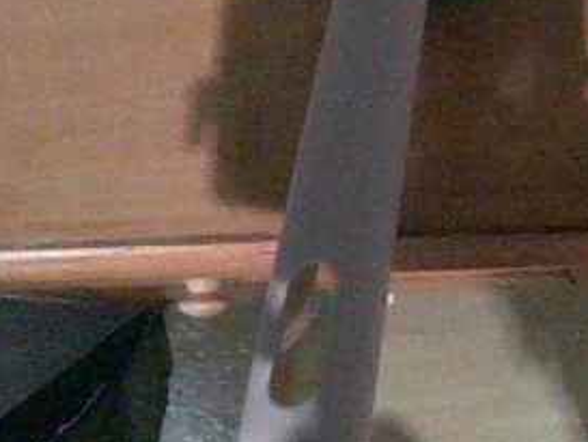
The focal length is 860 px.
the point at 50,391 camera distance: 3.6 inches
depth at the point at 134,330: 4.0 inches
depth to the point at 201,31: 10.5 inches
estimated depth of the point at 136,188: 10.6 inches
range to the point at 235,175: 10.2 inches
the point at 520,367 depth (from camera): 27.1 inches
